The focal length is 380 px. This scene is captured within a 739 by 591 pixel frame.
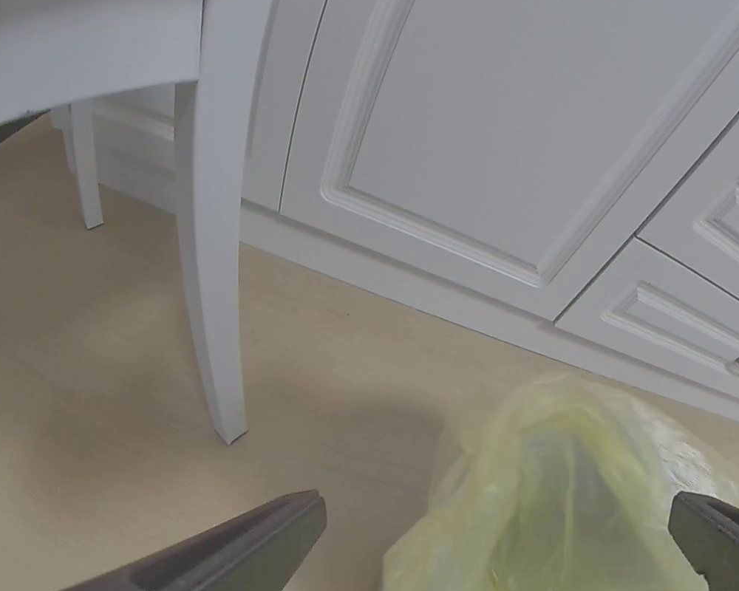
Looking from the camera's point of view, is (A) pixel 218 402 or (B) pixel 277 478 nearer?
(A) pixel 218 402

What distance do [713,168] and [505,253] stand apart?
0.869 feet

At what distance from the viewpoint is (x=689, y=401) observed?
558mm

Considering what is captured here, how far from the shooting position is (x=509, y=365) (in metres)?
0.548

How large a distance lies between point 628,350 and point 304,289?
0.498m

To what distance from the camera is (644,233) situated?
0.365m

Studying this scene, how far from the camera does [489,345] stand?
56.4cm

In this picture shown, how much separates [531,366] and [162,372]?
503mm

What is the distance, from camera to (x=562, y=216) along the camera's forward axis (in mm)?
389

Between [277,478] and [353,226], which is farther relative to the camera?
[353,226]

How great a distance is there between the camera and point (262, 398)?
1.414 ft

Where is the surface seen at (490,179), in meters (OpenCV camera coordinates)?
(0.124, -0.127, 0.389)

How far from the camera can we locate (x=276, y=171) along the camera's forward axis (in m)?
0.460

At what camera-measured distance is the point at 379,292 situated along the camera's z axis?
1.864 ft

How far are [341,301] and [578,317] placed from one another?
335 millimetres

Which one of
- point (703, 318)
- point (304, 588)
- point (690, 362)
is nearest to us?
point (304, 588)

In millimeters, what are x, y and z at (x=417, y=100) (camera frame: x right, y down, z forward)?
(38, -191, 356)

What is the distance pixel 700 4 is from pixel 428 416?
0.528 meters

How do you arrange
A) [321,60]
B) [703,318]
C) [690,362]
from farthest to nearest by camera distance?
[690,362]
[703,318]
[321,60]

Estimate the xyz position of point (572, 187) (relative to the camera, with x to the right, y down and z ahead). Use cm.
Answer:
(21.0, -12.1, 36.3)

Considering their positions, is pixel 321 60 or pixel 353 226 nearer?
pixel 321 60

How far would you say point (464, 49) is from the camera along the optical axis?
0.309 metres

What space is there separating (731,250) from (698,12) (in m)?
0.291
